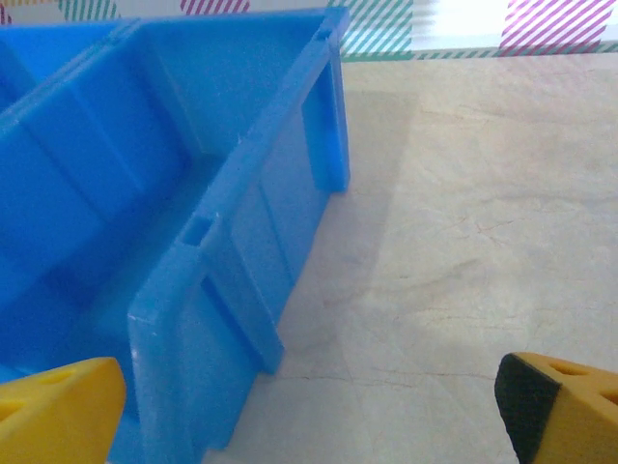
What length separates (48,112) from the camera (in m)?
0.208

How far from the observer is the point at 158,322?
10.6cm

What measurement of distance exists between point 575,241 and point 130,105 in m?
0.295

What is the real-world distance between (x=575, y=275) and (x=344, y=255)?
0.129m

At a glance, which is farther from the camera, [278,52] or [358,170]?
[358,170]

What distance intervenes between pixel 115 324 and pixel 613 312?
279mm

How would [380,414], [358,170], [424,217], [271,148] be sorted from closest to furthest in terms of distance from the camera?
1. [271,148]
2. [380,414]
3. [424,217]
4. [358,170]

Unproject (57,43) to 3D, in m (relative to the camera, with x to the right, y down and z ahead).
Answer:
(-0.193, -0.148, 0.293)

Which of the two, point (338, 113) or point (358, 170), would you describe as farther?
point (358, 170)

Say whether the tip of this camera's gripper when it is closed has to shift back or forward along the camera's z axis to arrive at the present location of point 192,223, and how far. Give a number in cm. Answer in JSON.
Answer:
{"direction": "forward", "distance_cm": 3.4}

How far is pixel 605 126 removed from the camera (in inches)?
10.81

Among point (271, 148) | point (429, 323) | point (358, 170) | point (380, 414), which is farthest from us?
point (358, 170)

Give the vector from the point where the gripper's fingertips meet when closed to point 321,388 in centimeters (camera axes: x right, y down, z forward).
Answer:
(0.7, 4.4, 10.0)

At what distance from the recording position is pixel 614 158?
0.254m

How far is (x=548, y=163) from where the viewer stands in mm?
261

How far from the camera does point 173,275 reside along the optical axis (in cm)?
11.4

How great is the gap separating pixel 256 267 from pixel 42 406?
0.362ft

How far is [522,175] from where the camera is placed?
10.17 inches

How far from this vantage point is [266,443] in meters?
0.181

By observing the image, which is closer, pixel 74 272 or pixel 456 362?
pixel 456 362

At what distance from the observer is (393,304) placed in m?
0.215

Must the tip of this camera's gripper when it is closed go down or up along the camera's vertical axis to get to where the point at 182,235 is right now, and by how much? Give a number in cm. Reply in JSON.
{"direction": "up", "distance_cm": 3.4}

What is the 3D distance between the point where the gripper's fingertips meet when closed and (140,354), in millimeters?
51

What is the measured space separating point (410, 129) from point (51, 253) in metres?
0.271

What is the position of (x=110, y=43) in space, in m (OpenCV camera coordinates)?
(-0.127, -0.124, 0.246)

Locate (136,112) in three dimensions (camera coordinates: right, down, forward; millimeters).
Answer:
(-117, -84, 263)

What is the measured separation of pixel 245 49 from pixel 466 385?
0.769 feet
